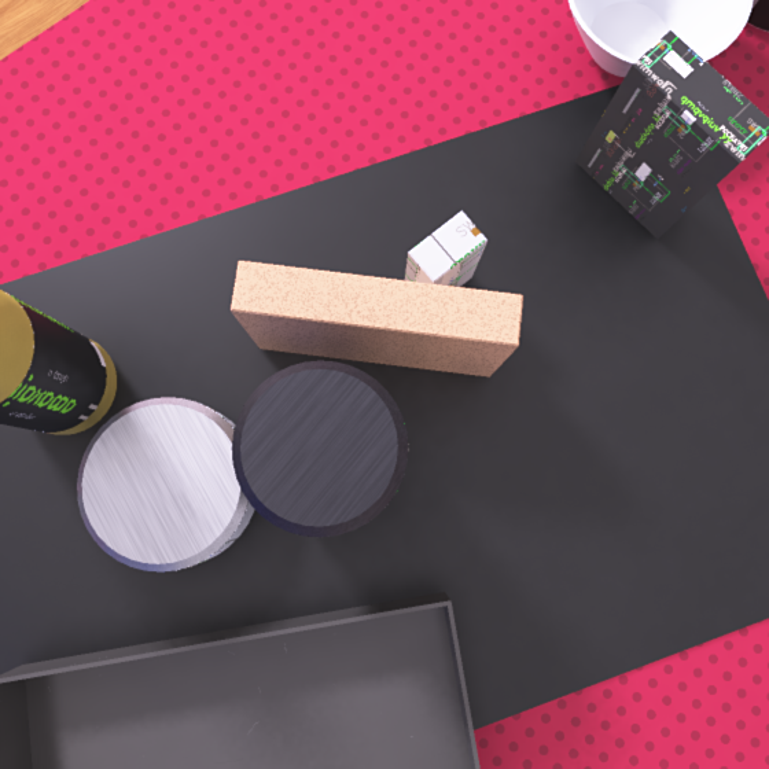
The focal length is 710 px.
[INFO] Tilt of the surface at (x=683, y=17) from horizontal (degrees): 60°
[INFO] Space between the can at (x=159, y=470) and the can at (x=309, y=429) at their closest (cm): 0.9 centimeters
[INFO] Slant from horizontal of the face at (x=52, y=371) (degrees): 90°
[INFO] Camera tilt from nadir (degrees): 9°
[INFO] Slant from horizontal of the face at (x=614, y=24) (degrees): 0°
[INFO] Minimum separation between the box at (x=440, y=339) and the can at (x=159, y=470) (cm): 4.1 centimeters
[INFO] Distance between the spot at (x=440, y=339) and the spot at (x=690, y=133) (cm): 14.8 centimeters
